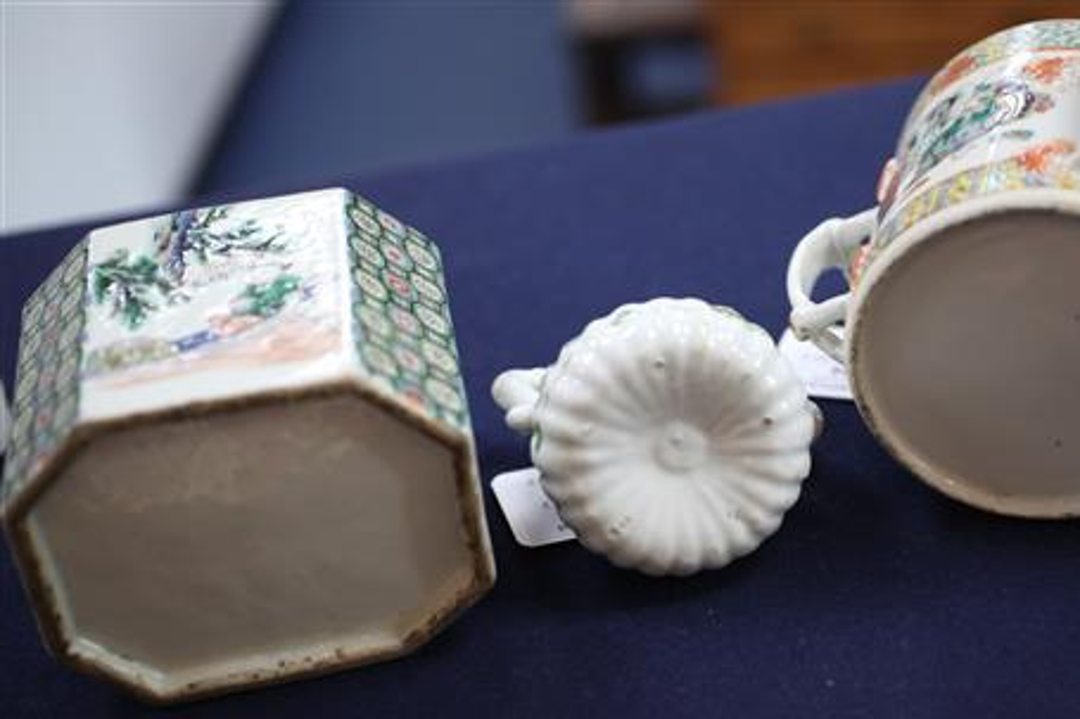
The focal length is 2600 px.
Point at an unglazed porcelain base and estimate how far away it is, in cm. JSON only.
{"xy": [255, 511], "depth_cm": 72.5}
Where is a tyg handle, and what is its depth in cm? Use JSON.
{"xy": [815, 266], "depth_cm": 84.9}
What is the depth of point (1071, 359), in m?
0.76
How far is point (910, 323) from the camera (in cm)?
75.8
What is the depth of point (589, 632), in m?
0.78
